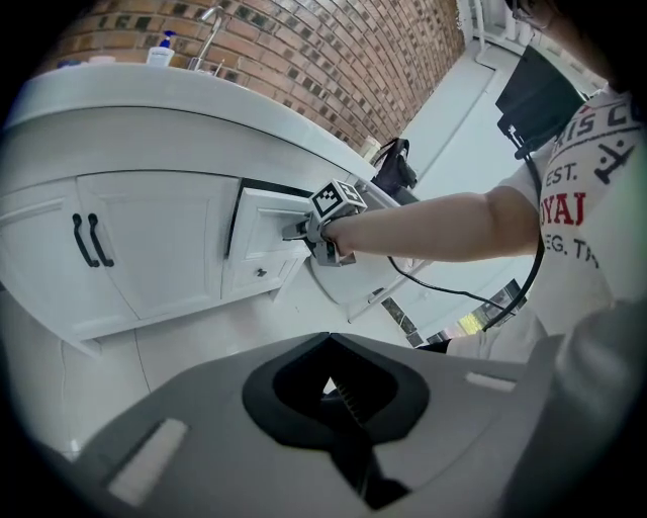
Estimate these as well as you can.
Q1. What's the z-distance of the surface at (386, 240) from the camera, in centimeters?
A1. Around 23.2 cm.

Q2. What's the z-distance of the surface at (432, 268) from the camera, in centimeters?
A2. Around 107.9 cm.

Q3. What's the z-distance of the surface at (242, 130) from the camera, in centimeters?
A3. Around 19.3 cm.

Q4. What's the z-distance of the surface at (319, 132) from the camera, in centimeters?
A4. Around 25.7 cm.

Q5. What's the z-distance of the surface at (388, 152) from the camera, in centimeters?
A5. Around 81.0 cm.

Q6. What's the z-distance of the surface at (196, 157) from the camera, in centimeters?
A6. Around 17.8 cm.

